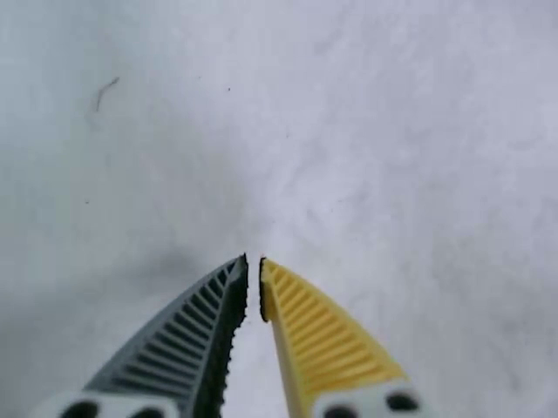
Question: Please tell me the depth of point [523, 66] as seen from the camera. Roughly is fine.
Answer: about 17cm

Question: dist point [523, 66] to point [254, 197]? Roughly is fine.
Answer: about 13cm

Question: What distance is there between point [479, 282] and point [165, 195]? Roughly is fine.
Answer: about 13cm

